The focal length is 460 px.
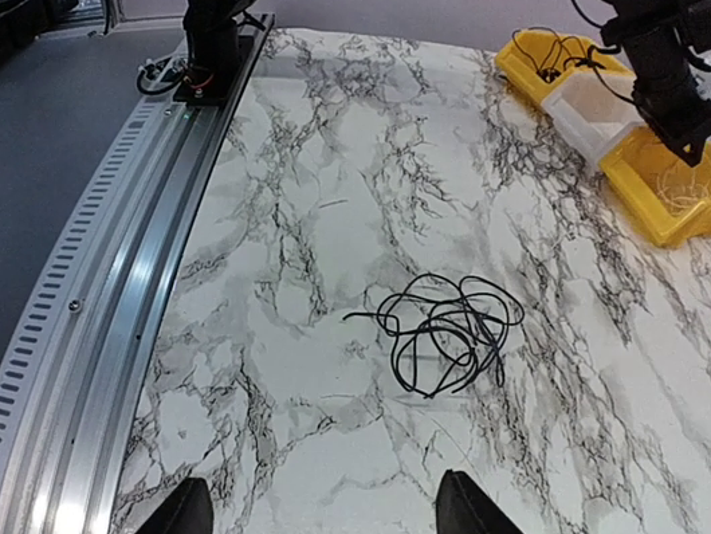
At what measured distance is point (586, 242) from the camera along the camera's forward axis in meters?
0.43

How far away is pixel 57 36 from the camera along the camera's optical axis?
65.2 cm

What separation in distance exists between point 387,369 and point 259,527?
5.45 inches

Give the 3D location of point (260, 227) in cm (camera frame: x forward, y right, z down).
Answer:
(39.2, -8.1, -3.4)

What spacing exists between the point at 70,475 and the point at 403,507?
217mm

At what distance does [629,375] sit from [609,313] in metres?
0.06

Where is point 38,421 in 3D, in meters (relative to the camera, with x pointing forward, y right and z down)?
(0.260, -0.222, 0.111)

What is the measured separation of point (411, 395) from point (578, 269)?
213mm

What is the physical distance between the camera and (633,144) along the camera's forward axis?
45.2cm

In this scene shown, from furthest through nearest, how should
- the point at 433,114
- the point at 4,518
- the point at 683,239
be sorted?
the point at 433,114
the point at 683,239
the point at 4,518

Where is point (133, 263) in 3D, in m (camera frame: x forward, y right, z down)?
(0.357, -0.185, -0.003)

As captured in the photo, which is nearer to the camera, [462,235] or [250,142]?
[462,235]

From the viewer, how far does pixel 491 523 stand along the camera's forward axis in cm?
7.2

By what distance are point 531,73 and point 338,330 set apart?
45.7cm

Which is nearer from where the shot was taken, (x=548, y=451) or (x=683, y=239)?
(x=548, y=451)

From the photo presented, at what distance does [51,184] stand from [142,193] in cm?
11.5

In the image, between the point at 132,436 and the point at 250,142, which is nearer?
the point at 132,436

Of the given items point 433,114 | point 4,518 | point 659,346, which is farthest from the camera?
point 433,114

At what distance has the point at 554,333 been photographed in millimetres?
354

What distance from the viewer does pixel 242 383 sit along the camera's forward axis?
0.991 ft

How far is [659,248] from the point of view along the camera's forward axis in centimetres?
43.6

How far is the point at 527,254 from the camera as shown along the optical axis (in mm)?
406

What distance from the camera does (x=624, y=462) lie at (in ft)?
0.94
